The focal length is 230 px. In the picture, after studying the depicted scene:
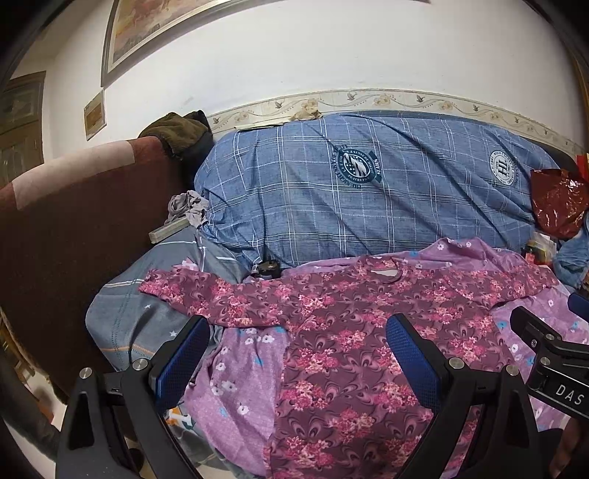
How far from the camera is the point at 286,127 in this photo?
65.9 cm

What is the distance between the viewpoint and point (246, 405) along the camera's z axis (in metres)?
0.299

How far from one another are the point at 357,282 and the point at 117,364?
0.568 meters

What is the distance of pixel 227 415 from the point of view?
0.276 m

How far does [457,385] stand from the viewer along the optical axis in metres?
0.054

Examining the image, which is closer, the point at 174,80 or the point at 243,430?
the point at 243,430

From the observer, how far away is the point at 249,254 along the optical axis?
2.247ft

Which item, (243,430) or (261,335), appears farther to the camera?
(261,335)

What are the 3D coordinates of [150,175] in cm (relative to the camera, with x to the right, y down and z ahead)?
(-49.6, -26.2, 64.4)

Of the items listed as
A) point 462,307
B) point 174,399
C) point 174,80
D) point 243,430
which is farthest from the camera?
point 174,80

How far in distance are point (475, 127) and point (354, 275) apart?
64.7cm

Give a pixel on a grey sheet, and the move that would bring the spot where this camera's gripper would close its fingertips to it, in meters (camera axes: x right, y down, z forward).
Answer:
(140, 320), offset (-0.307, 0.100, 0.236)

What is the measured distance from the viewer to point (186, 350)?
85mm

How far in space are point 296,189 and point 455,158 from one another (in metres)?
0.492

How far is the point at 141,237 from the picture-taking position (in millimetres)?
632

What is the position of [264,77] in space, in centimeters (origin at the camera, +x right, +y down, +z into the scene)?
(-12.5, -70.7, 73.3)

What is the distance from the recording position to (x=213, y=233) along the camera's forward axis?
2.288ft

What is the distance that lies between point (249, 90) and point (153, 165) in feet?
1.599
